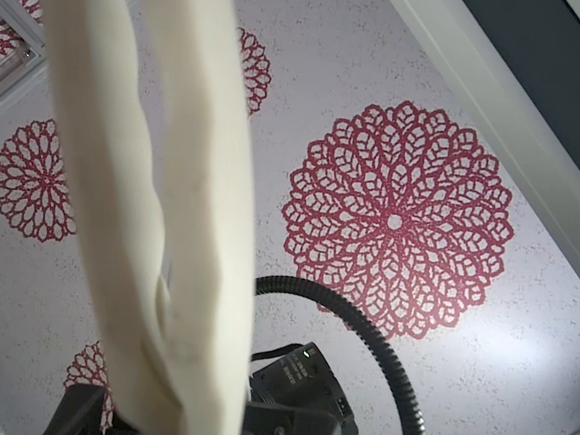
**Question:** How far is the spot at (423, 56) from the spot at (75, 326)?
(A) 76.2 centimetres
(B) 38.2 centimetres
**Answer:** (A) 76.2 centimetres

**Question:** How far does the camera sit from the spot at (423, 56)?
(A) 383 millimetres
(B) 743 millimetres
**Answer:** (B) 743 millimetres

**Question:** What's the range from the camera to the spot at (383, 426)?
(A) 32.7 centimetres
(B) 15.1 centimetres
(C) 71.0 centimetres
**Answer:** (C) 71.0 centimetres

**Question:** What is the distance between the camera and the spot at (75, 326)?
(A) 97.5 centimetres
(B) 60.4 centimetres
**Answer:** (B) 60.4 centimetres

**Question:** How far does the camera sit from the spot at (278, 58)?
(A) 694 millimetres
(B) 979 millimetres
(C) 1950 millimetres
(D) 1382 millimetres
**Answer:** (A) 694 millimetres

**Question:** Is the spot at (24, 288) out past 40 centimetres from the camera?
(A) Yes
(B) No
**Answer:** (A) Yes

